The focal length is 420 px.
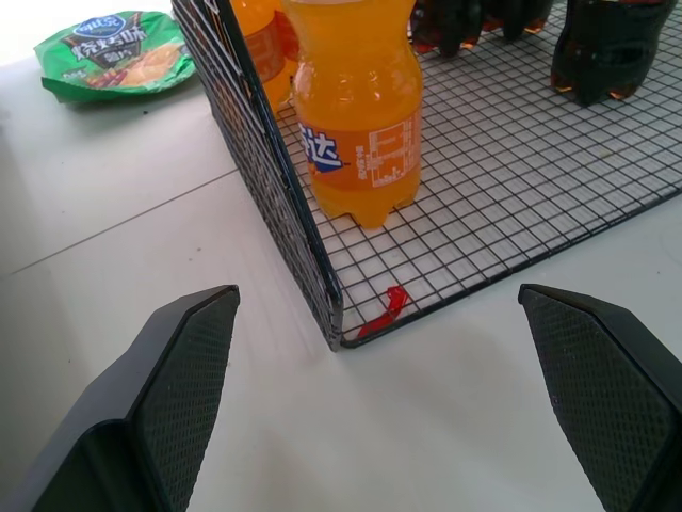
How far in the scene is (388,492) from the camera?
0.480 ft

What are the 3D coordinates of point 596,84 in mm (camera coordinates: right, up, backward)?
(168, 114, -272)

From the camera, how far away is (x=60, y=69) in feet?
1.21

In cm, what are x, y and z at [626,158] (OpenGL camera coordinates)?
(17.0, 5.9, -24.6)

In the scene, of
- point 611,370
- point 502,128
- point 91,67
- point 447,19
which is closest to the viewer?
point 611,370

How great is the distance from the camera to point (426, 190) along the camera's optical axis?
0.828 ft

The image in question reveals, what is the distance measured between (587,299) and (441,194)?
171 mm

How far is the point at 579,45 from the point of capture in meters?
0.26

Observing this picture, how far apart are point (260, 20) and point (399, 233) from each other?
0.543ft

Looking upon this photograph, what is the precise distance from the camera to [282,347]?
19.4 cm

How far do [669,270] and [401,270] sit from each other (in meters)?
0.12

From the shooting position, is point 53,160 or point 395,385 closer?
point 395,385

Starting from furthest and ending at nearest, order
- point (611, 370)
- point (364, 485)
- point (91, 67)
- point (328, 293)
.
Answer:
point (91, 67), point (364, 485), point (328, 293), point (611, 370)

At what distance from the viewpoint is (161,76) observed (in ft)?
1.16

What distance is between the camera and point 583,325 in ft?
0.25

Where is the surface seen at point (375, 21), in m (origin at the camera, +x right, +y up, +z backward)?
(0.014, 0.090, -0.159)

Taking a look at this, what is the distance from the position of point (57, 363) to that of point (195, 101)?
22.7 cm

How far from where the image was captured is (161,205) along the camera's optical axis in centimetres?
26.9

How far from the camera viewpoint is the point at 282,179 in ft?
0.39

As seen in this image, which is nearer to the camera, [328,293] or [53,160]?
[328,293]

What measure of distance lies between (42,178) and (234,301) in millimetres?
285

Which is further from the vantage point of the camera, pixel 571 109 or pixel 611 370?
pixel 571 109

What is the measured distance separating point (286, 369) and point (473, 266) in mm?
104
